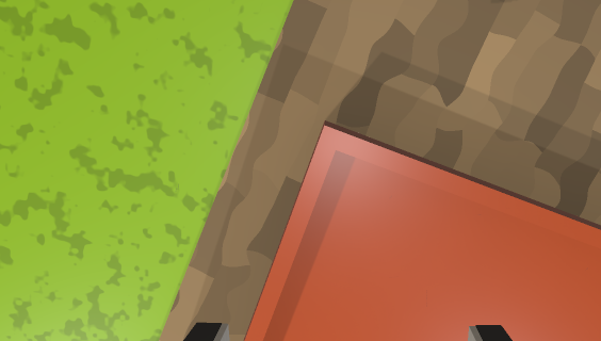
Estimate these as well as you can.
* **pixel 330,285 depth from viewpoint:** 18.4 centimeters
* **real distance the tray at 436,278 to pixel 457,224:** 2.7 centimeters
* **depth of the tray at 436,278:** 18.0 centimeters
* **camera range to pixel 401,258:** 17.9 centimeters
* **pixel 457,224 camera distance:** 17.4 centimeters
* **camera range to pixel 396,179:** 17.2 centimeters
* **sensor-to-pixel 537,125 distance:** 16.6 centimeters
